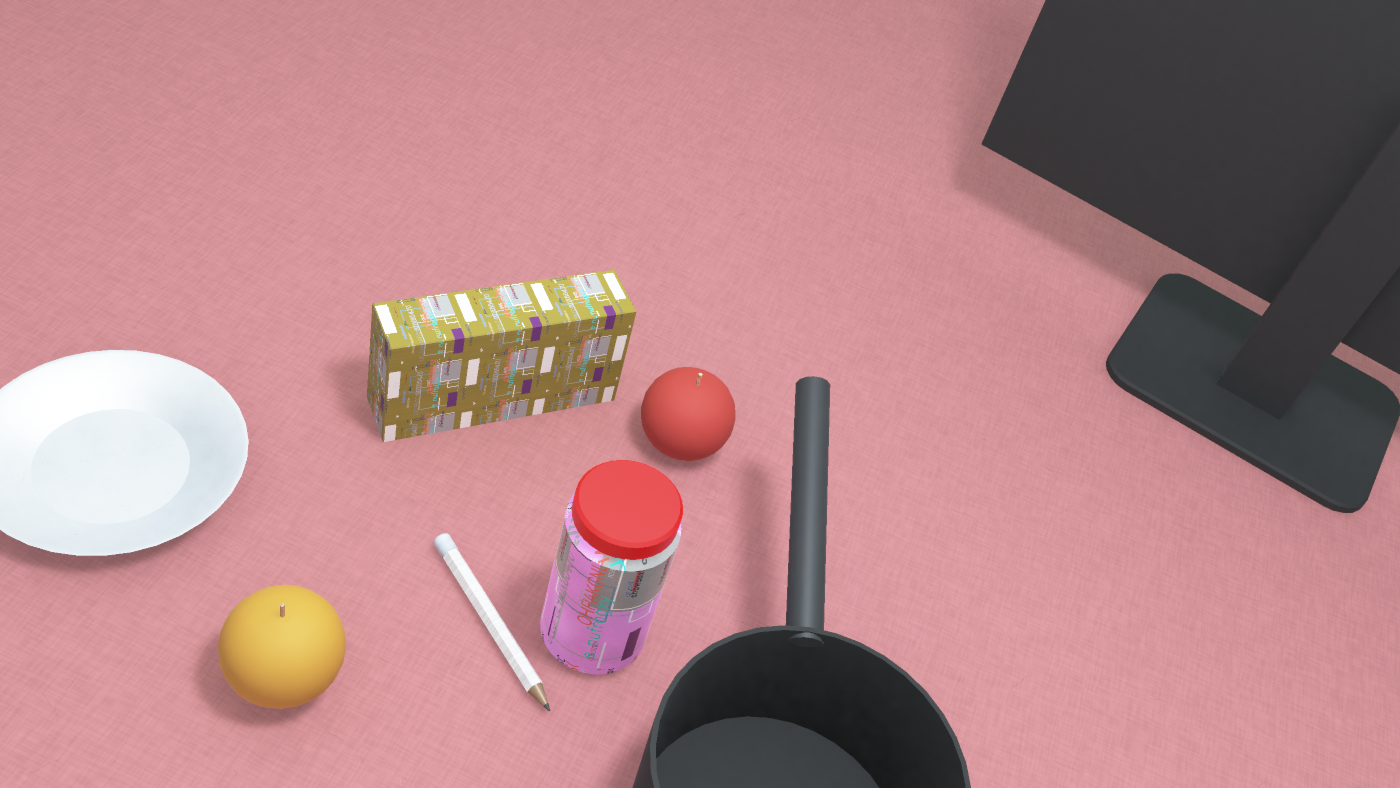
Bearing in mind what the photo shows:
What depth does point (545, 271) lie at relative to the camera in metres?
1.064

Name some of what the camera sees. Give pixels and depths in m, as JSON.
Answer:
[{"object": "pencil", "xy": [491, 618], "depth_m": 0.840}, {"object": "jar", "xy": [611, 566], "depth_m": 0.757}]

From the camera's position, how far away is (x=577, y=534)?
0.763m

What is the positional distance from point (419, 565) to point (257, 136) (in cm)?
41.9

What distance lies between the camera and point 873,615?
0.914 metres

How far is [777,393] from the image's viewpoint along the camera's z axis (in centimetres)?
103.0

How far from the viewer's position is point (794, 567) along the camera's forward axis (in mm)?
803

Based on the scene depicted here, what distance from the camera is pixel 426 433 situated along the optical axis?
0.934 meters

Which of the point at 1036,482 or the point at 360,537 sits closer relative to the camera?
the point at 360,537

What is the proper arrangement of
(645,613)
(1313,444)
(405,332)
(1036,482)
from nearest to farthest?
1. (645,613)
2. (405,332)
3. (1036,482)
4. (1313,444)

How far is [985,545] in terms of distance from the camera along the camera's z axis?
3.197 ft

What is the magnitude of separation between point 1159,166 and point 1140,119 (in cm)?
4.0

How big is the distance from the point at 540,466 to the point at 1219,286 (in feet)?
2.121

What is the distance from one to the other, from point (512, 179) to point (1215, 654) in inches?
24.84

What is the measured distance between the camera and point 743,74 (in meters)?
1.294

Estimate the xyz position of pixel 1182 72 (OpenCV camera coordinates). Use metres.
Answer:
(0.351, -0.234, 1.029)

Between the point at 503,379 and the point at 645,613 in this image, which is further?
the point at 503,379

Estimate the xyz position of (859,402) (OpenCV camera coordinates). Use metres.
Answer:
(0.118, 0.006, 1.042)
